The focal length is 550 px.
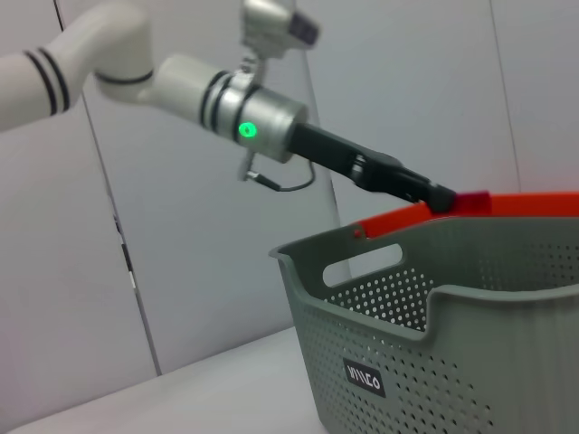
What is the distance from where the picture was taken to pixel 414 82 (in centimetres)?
72.8

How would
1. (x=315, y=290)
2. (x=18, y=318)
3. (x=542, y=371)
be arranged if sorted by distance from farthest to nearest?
(x=18, y=318)
(x=315, y=290)
(x=542, y=371)

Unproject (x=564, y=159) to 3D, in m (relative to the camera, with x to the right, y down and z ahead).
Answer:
(0.278, -0.062, 0.571)

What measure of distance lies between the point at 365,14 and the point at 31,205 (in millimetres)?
546

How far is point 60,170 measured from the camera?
0.80m

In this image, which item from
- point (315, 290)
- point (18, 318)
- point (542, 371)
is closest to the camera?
point (542, 371)

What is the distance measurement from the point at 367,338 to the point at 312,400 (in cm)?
27.9

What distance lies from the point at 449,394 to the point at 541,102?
0.36 metres

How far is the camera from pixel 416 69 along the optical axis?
0.72m

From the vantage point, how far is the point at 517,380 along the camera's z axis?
1.003ft

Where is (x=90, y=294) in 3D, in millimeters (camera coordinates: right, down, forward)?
(-305, 112, 824)

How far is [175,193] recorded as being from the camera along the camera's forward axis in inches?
33.96

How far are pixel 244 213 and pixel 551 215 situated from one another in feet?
1.61

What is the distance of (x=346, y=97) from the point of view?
860 mm

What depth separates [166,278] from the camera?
865 millimetres

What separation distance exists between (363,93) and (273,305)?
38.2cm

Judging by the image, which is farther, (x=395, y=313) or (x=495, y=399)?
(x=395, y=313)

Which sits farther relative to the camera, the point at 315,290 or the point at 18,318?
the point at 18,318

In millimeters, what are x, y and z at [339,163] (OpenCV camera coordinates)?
(43, -54, 531)

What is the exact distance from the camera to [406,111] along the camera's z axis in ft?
2.48

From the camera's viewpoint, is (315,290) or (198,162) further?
(198,162)

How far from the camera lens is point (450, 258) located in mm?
676

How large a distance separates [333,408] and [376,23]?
0.51 m
